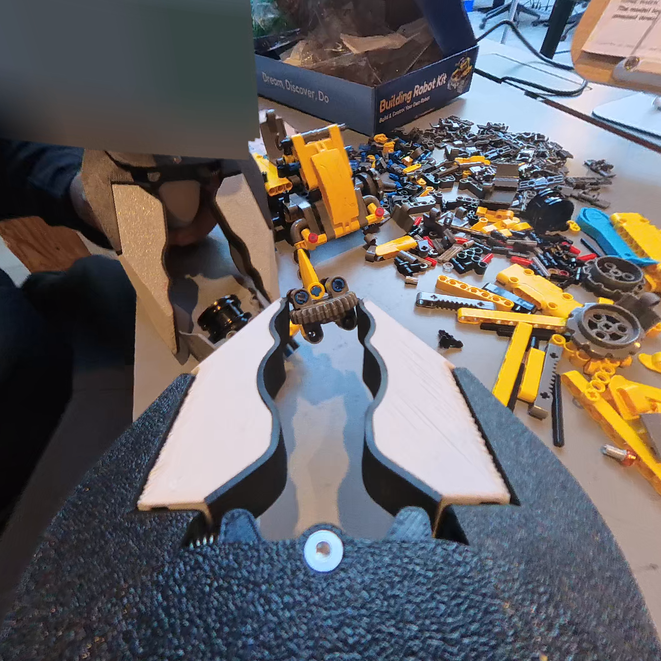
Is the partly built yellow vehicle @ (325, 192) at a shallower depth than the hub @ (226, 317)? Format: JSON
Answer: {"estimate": false}
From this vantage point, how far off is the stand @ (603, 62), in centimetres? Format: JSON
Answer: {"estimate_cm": 39.1}
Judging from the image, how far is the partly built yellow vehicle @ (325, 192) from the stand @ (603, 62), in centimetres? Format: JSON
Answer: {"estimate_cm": 39.8}
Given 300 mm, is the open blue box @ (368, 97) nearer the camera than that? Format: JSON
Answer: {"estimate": false}
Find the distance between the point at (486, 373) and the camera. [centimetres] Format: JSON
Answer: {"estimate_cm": 20.9}
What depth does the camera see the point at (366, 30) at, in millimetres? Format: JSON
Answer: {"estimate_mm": 502}
